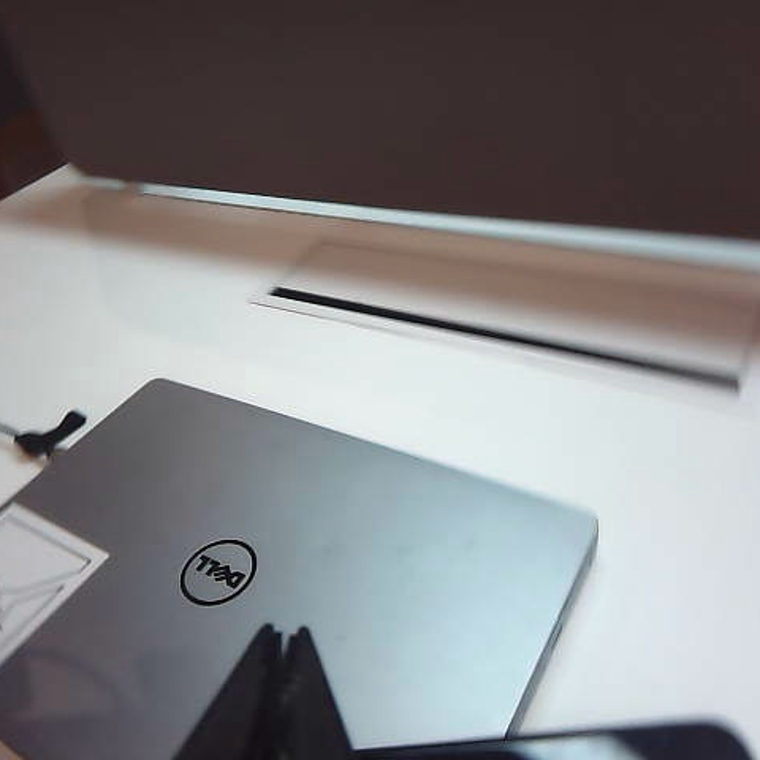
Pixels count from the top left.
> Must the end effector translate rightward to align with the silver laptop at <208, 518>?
Nope.
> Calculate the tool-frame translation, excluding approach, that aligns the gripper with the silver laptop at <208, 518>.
3.1 in left, 7.7 in down.
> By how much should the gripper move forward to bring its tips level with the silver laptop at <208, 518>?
9.4 in.
